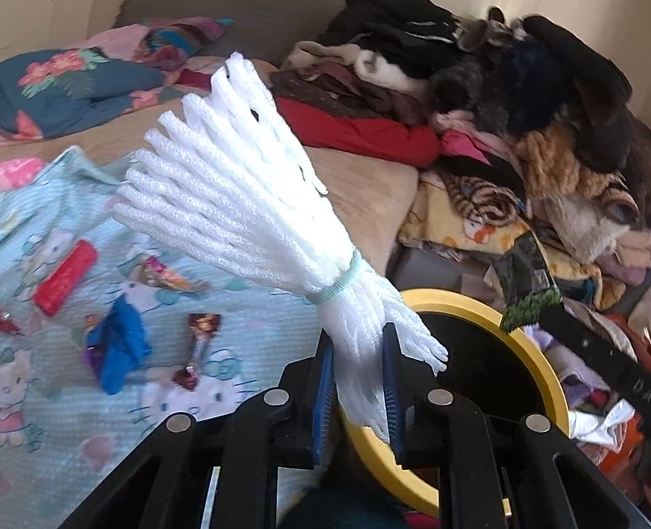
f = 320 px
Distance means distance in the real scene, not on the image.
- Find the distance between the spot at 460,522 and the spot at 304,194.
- 91 millimeters
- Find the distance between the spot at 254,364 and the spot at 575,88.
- 935 millimeters
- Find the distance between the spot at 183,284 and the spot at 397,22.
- 1036 millimeters
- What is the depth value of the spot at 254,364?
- 268 millimeters
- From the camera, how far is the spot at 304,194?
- 95 millimeters
